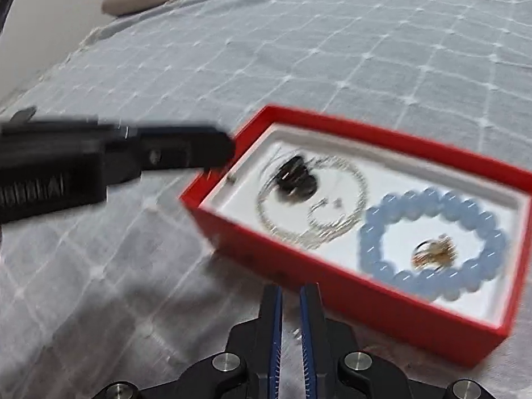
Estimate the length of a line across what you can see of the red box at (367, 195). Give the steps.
Actual span ≈ 10.4 cm
Edge pixels: (330, 308), (389, 130)
Span in the image = sqrt((389 - 330)^2 + (308 - 130)^2) = 188 px
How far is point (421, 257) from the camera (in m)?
0.16
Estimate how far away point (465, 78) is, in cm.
31.7
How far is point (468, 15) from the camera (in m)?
0.44
